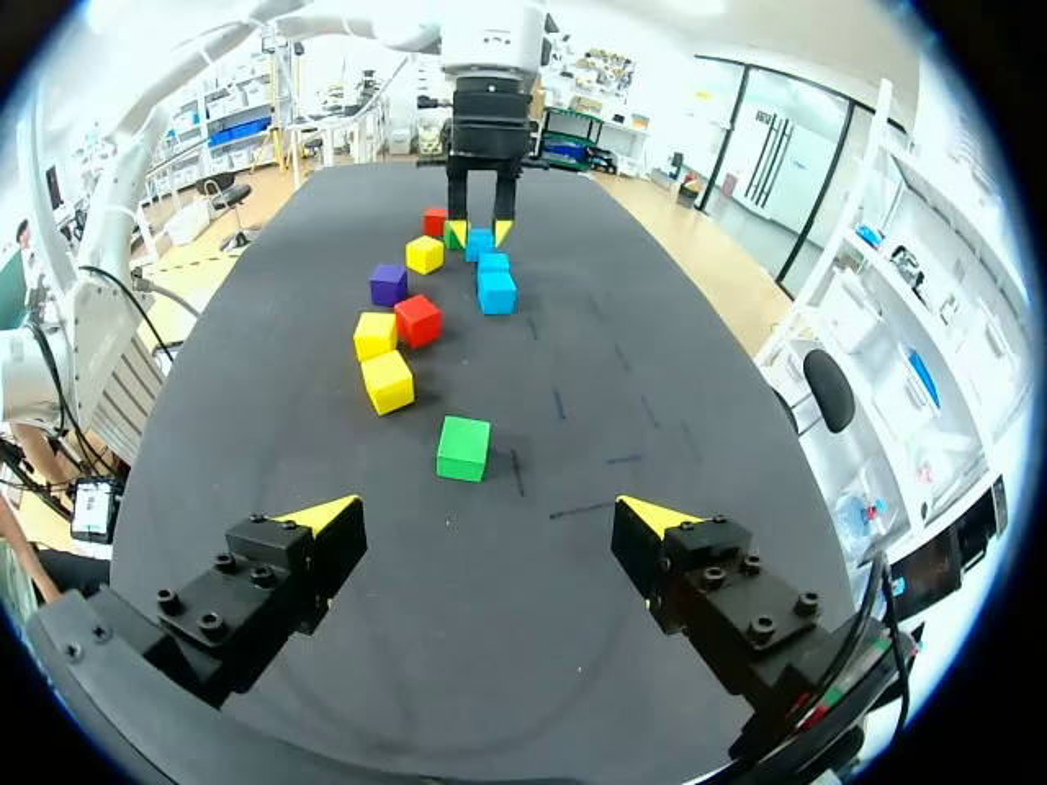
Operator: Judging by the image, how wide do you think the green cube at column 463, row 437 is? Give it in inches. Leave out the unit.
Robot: 1.2
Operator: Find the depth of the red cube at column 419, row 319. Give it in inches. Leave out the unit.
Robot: 10.9
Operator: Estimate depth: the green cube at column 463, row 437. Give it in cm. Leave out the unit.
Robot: 21.1
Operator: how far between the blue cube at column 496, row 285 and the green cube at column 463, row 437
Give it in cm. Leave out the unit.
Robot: 17.0
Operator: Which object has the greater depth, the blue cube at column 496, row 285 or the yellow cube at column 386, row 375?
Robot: blue cube
